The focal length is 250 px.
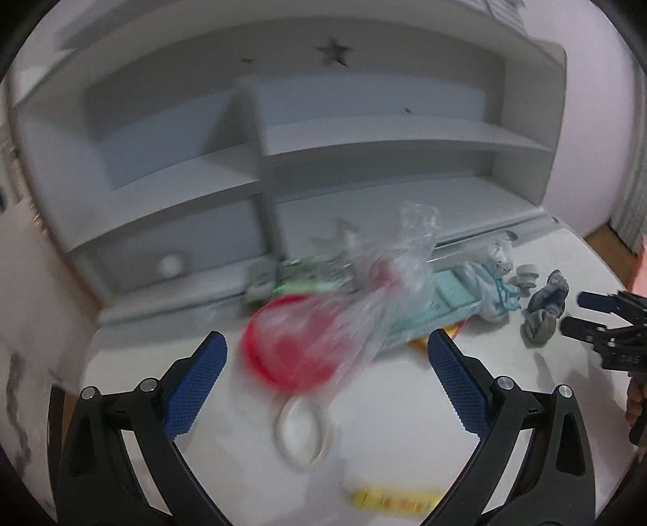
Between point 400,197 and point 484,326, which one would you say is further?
point 400,197

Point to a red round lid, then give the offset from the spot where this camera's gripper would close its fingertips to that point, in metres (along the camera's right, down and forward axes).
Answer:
(282, 344), offset (-0.029, 0.022, 0.039)

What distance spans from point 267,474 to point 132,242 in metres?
0.237

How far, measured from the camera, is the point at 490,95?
0.302m

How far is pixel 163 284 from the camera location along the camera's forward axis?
0.794 feet

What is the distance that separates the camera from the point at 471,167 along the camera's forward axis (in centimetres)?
39.7

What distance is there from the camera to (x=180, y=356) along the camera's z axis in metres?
0.185

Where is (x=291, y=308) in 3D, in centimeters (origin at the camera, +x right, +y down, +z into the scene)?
(-2.5, 3.3, 18.9)

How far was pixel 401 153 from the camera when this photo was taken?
0.349 metres

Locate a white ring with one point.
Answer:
(301,429)

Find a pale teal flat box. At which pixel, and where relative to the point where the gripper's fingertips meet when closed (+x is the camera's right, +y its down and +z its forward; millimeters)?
(445, 299), offset (97, -7, 50)

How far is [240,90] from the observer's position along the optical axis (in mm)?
234

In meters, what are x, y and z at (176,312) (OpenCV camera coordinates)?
(-0.151, 0.049, 0.220)

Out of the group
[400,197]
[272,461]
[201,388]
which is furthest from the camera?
[400,197]

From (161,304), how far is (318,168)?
0.884ft

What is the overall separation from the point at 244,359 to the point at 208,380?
0.105 meters

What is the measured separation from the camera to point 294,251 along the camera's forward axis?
26.9 centimetres

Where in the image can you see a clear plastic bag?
[384, 291]

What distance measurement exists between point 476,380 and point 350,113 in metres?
0.334

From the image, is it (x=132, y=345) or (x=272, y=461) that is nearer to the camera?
(x=272, y=461)

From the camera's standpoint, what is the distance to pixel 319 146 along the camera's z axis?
0.186 m
